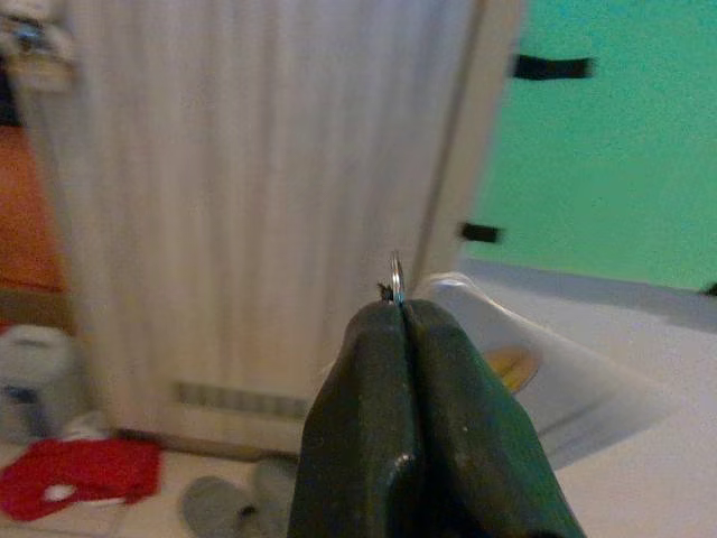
nearer of the surface at (570, 248) and the surface at (289, 116)	the surface at (570, 248)
the surface at (191, 433) → the surface at (289, 116) length	63.8 cm
nearer to lens (the surface at (303, 280) / the surface at (458, 66))	the surface at (458, 66)
more distant of the surface at (323, 319) / the surface at (624, 27)	the surface at (323, 319)
the surface at (191, 433) z distance from camera	87.7 cm
real distance the surface at (458, 66) to the surface at (323, 319)	41.3 cm
